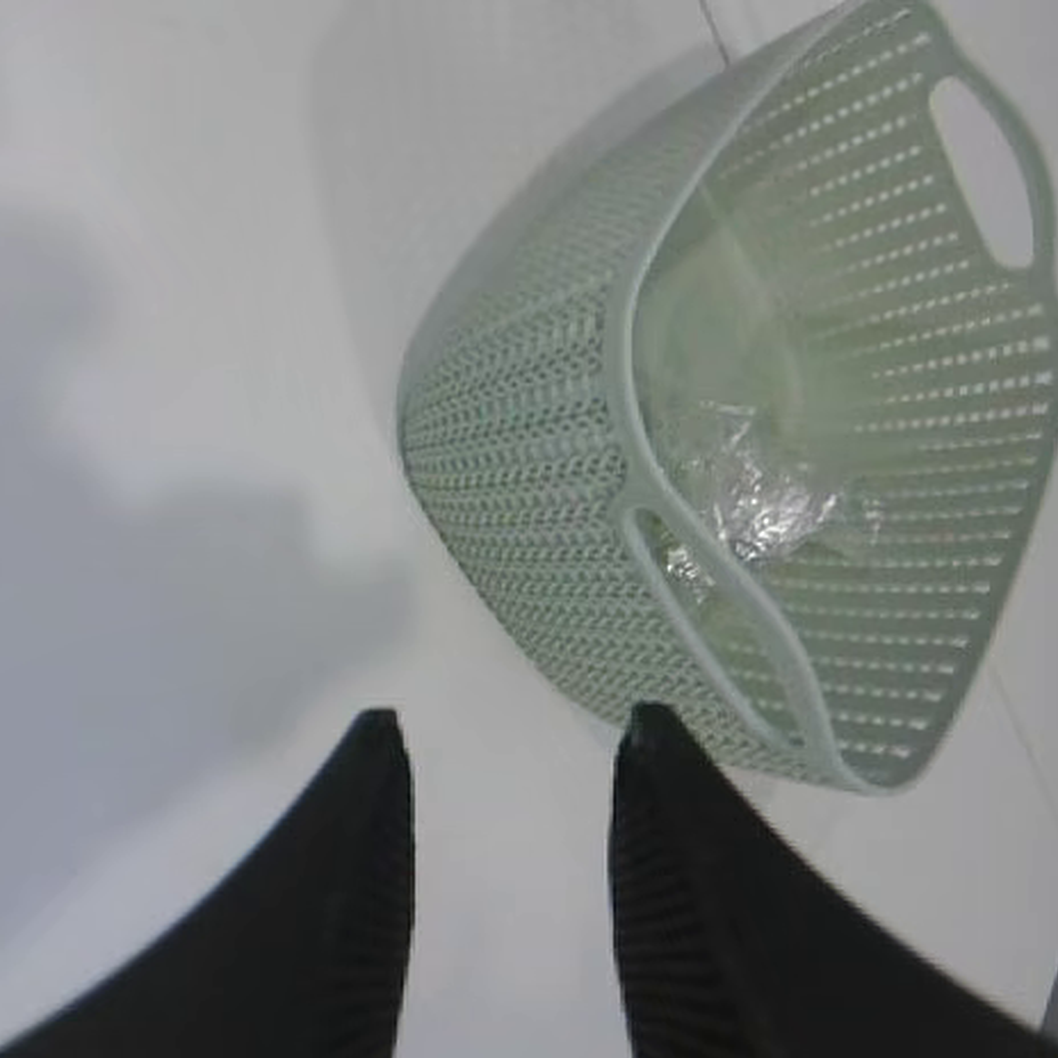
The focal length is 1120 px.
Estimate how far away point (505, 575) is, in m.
0.269
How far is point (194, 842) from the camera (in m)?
0.235
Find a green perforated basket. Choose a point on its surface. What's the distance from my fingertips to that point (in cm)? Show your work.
Where the fingertips would meet: at (510, 741), depth ≈ 12.1 cm
Green perforated basket: at (539, 434), depth ≈ 23.0 cm
Forward = object depth − fingertip depth = 23.0 − 12.1 = 10.9 cm
Right of the fingertips ≈ 0.5 cm
Down from the fingertips ≈ -4.0 cm
Total distance = √(forward² + right² + down²) = √(10.9² + 0.5² + (-4.0)²) = 11.6 cm
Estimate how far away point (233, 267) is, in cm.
25.9
